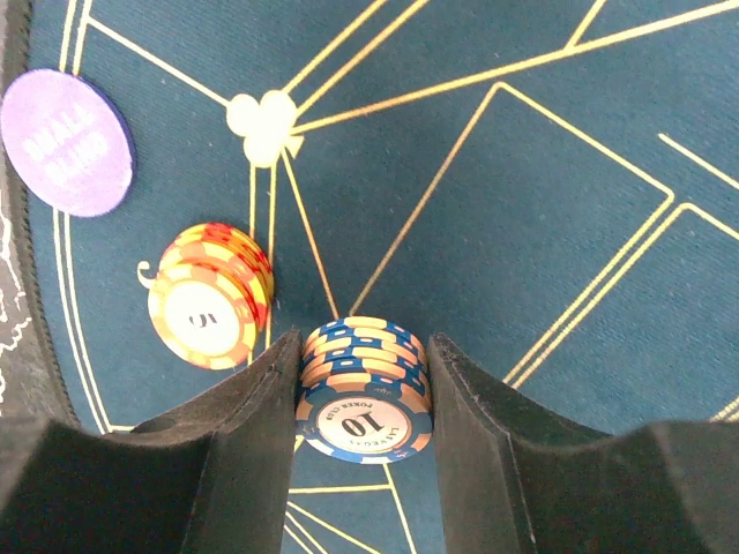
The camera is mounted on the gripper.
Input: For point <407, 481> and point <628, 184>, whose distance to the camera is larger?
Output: Point <407, 481>.
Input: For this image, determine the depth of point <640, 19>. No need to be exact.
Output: It's roughly 112 mm from the lens.
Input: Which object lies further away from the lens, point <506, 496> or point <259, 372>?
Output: Point <259, 372>.
